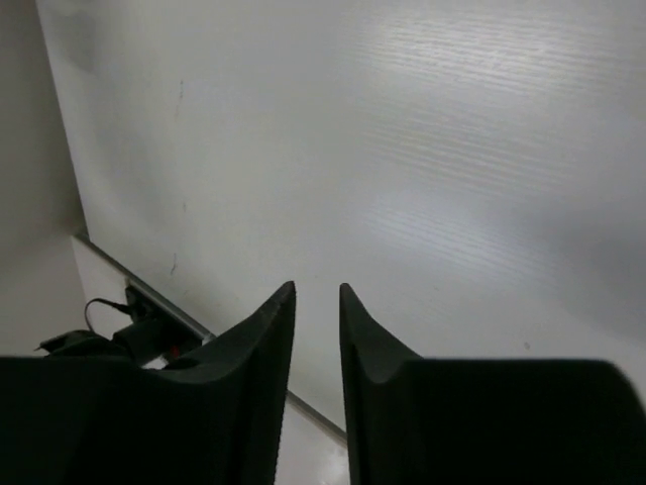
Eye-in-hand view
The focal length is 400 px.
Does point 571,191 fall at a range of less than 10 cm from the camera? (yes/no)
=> no
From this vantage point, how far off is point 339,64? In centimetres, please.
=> 26.8
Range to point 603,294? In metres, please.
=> 0.215
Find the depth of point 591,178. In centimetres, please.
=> 20.0
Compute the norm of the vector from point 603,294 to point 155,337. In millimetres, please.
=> 534
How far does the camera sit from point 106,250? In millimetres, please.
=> 657
